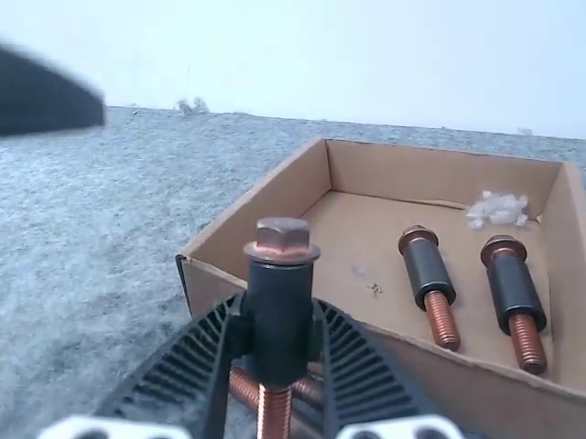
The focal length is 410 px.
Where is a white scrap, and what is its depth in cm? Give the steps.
Pixel: (499, 208)
Endpoints: (495, 193), (498, 224)
Span in the image = √((498 − 495)² + (224 − 193)²) = 31 px
Actual span ≈ 1.8 cm
Depth = focal length × actual span ÷ span in the image = 410 × 1.8 ÷ 31 = 23.8 cm
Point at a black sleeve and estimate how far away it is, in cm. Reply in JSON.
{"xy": [276, 306], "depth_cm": 10.9}
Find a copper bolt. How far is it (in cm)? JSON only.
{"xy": [282, 236], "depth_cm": 10.7}
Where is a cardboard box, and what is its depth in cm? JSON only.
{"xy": [430, 178], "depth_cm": 26.8}
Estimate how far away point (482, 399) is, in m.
0.130
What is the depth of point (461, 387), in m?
0.131
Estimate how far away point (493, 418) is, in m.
0.132
